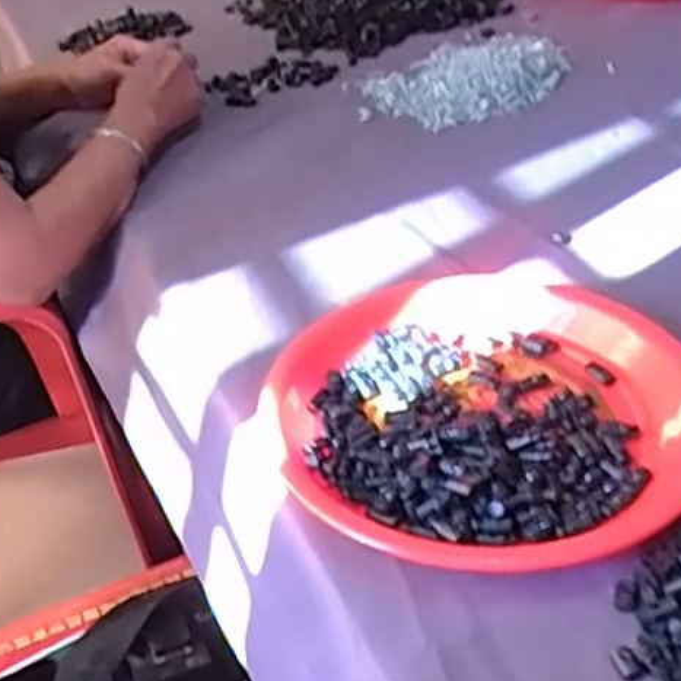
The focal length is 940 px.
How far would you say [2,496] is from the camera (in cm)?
135.9

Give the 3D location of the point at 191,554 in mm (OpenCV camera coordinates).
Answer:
(-109, 157, 672)

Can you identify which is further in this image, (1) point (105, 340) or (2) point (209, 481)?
(1) point (105, 340)

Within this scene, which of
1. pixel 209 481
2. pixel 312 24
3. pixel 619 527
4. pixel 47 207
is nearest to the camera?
pixel 619 527

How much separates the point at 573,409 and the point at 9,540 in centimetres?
96.1

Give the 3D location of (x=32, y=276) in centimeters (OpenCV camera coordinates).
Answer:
(-27.2, -5.7, 80.9)

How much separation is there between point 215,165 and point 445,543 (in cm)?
56.8

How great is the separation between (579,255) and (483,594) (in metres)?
0.354

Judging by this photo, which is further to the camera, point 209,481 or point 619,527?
point 209,481

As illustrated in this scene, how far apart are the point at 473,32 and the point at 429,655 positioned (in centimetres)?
88.6

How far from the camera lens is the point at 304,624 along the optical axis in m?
0.525

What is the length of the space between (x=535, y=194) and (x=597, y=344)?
0.277 metres

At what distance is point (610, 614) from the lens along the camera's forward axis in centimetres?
48.2

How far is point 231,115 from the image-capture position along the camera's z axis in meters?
1.071

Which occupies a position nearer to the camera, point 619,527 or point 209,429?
point 619,527

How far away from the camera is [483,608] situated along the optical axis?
48.6cm

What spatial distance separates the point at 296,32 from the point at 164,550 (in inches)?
26.57

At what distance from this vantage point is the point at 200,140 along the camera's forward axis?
1.027m

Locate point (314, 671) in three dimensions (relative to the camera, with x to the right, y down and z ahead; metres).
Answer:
(-0.014, 0.180, 0.503)

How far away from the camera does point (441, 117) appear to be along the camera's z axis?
976 millimetres

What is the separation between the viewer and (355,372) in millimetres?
633

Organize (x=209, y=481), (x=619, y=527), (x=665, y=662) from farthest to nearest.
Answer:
(x=209, y=481)
(x=619, y=527)
(x=665, y=662)

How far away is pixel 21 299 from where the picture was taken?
81.4 cm
